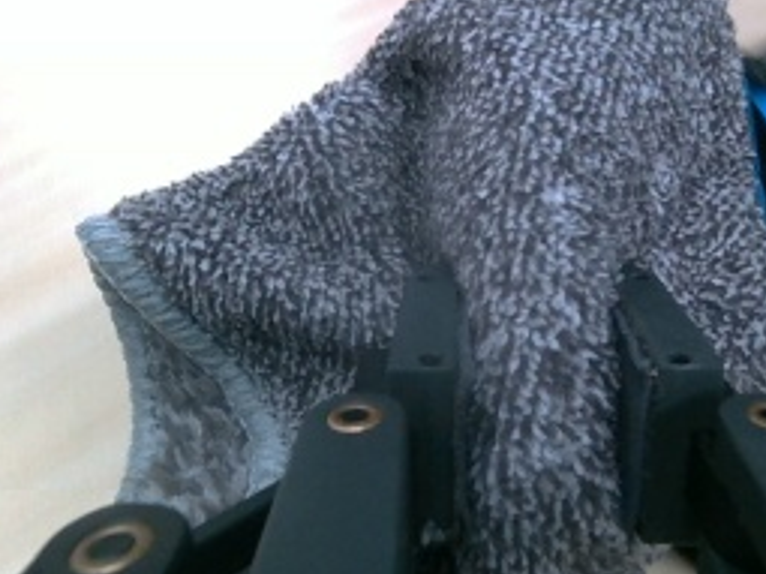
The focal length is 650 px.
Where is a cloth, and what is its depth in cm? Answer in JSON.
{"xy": [536, 214], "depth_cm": 8.5}
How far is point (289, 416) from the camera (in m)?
0.111
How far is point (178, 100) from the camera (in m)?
0.229
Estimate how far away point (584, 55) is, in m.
0.097
